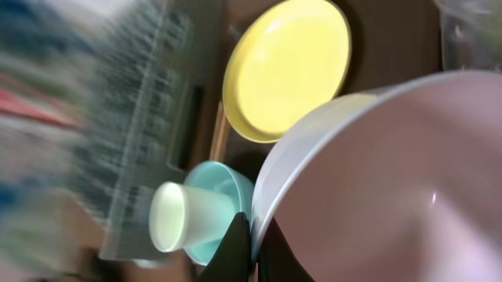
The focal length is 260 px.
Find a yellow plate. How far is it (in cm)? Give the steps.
Pixel: (285, 74)
Opposite edges: (225, 111), (345, 19)
Size in pixels = sqrt((345 - 225)**2 + (111 - 19)**2) = 151 px
True size ~ 18.5 cm
Distance from the camera = focal length * true size / size in pixels = 260 * 18.5 / 151 = 31.9 cm
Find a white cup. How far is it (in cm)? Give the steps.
Pixel: (192, 211)
Opposite edges: (185, 247), (197, 188)
Size in pixels = sqrt((197 - 185)**2 + (247 - 188)**2) = 60 px
True size ~ 6.4 cm
Distance from the camera = focal length * true size / size in pixels = 260 * 6.4 / 60 = 27.7 cm
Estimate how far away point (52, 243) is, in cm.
89.3
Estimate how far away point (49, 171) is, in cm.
88.4
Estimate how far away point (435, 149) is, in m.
0.121
